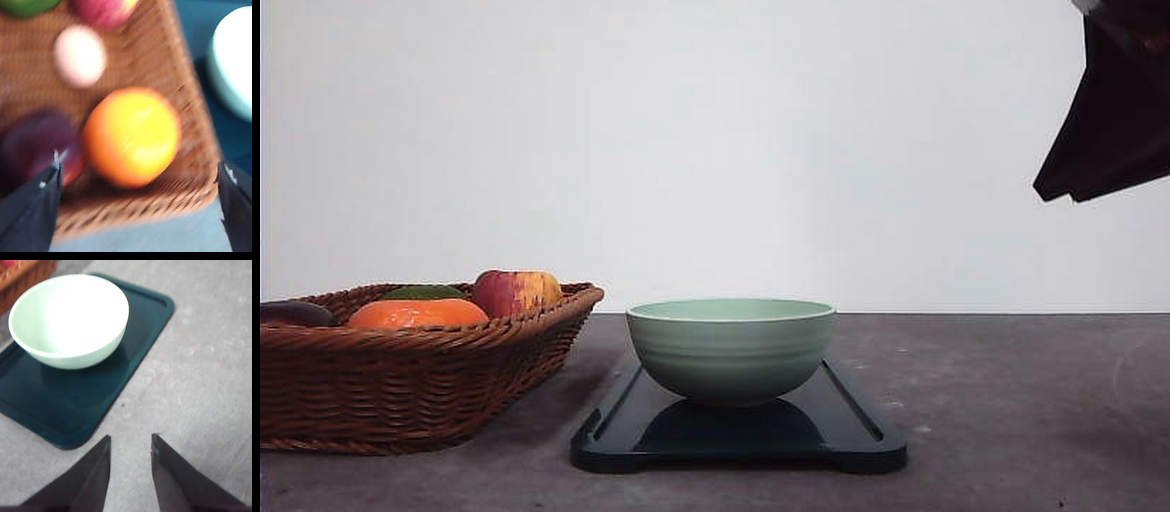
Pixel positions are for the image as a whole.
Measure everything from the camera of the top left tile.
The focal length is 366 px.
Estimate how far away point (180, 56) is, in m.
0.345
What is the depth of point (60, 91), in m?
0.343
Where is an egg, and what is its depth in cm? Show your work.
Location: (79, 56)
Edges: (72, 26), (87, 86)
Span in the image = sqrt((87 - 72)^2 + (86 - 26)^2) = 62 px
True span: about 5.8 cm
Distance from the camera = focal length * true span / span in the image = 366 * 5.8 / 62 = 34.2 cm
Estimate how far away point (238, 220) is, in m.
0.105
